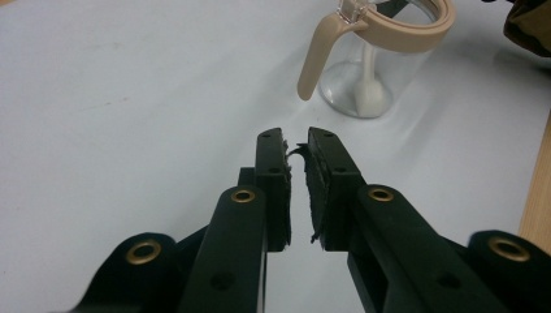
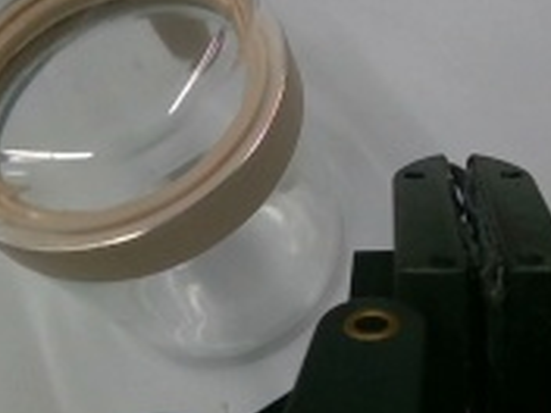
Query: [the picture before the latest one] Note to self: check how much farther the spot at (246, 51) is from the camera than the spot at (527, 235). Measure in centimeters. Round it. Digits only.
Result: 7
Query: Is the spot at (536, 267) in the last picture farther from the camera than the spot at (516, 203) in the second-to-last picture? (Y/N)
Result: N
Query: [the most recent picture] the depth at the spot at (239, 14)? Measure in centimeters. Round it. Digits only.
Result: 15
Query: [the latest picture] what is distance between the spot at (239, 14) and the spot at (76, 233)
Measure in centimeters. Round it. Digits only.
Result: 6
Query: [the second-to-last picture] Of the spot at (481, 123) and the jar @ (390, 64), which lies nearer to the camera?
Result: jar @ (390, 64)
